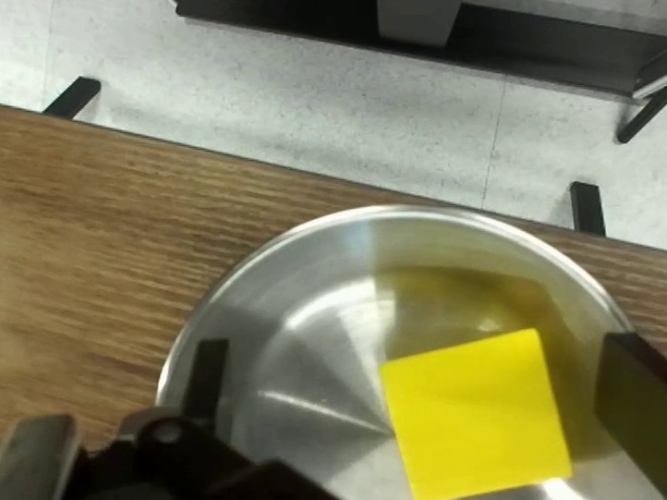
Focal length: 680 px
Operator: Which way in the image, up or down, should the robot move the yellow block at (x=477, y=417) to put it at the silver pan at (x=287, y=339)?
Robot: Up
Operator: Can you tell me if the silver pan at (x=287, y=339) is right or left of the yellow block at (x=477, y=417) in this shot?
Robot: Left
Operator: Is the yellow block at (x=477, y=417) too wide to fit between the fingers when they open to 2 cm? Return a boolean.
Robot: True
